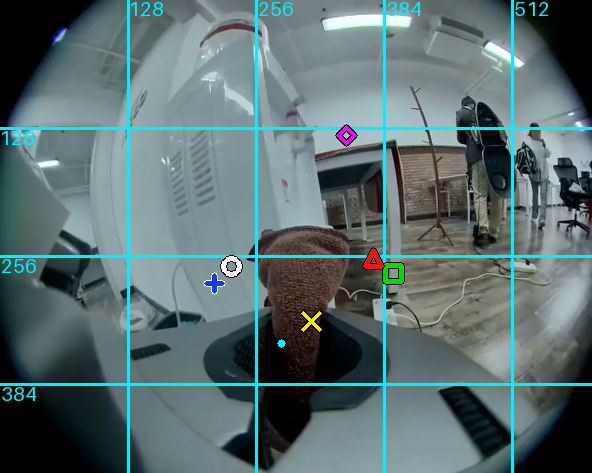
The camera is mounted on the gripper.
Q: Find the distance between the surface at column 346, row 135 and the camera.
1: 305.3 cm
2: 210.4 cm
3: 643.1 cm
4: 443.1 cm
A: 2: 210.4 cm
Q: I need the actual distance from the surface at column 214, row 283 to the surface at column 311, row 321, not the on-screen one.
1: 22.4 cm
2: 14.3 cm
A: 1: 22.4 cm
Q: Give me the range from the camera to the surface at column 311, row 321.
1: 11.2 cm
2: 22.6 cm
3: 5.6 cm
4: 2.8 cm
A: 3: 5.6 cm
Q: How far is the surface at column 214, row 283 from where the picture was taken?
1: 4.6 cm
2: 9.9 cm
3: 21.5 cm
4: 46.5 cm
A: 3: 21.5 cm
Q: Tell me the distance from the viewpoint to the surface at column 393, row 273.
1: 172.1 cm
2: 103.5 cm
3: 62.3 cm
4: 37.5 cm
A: 3: 62.3 cm
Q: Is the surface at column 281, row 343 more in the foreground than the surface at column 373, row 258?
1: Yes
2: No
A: 1: Yes
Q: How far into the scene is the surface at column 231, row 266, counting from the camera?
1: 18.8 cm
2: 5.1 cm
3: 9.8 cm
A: 1: 18.8 cm
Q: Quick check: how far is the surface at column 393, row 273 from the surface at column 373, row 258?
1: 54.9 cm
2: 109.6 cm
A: 1: 54.9 cm
